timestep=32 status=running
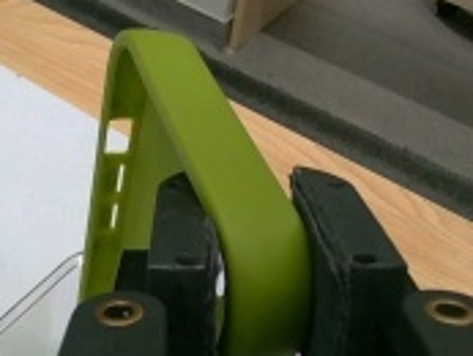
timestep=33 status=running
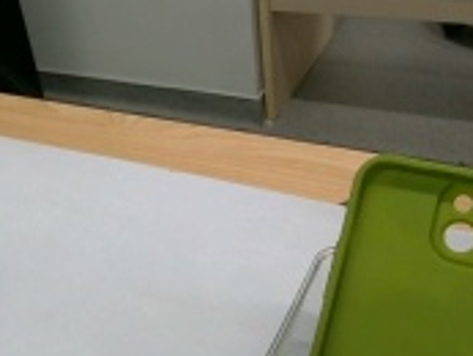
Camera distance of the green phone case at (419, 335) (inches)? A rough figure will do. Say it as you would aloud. Ten inches
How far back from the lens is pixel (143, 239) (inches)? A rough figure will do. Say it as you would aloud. Sixteen inches
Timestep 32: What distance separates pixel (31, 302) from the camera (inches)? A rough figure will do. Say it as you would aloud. Ten inches
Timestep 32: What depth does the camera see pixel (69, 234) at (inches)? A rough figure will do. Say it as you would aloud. Eleven inches
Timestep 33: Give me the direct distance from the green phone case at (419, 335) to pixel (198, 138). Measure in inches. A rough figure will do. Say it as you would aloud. Thirteen inches
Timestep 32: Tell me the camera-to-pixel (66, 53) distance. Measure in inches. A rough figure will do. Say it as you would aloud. Seventeen inches
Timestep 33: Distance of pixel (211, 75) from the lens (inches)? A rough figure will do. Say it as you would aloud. Sixty-six inches
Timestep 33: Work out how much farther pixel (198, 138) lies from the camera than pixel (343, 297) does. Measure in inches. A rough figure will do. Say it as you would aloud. Eleven inches
